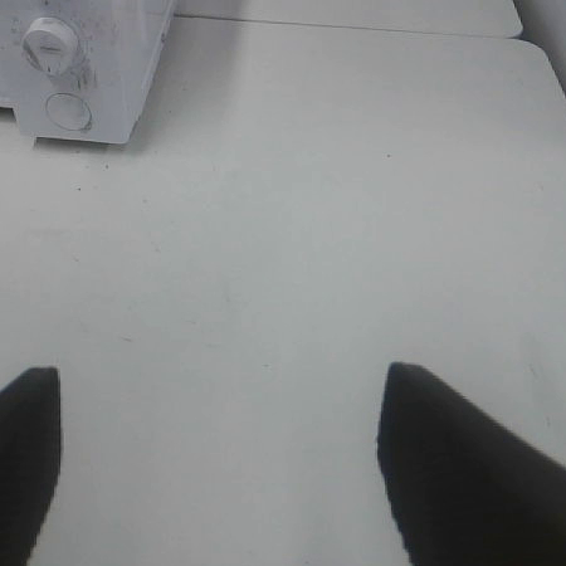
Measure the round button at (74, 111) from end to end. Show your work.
Actual size ≈ 3.5 cm
Edges: (47, 111), (89, 111)
Size in pixels = 89 - 47 = 42 px
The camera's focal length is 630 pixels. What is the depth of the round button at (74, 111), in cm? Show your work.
Depth = focal length × actual size / size in pixels = 630 × 3.5 / 42 = 52.5 cm
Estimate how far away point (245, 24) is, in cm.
69.5
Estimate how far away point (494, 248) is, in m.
0.481
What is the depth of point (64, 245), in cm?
47.4
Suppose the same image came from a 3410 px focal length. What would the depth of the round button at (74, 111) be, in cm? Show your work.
Depth = focal length × actual size / size in pixels = 3410 × 3.5 / 42 = 284.2 cm
